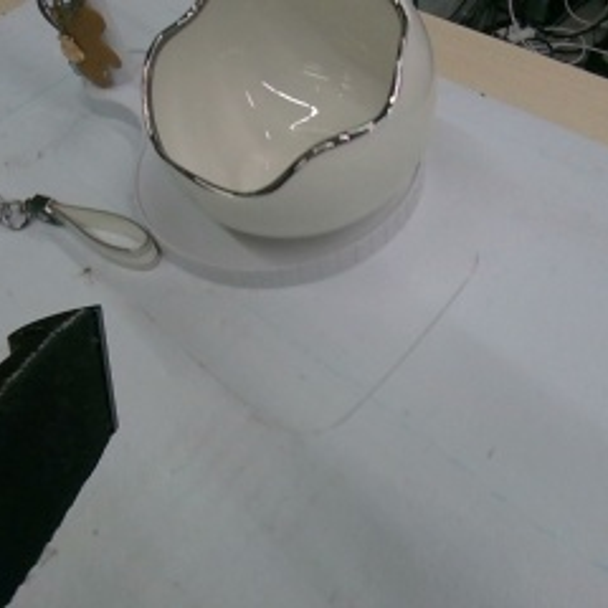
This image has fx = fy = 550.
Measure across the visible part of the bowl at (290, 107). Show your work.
True span ≈ 12.7 cm
Edges: (143, 120), (429, 120)
Span in the image = 429 − 143 = 286 px
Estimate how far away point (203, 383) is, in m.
0.256
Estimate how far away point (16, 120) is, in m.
0.386
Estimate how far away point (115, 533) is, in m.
0.223
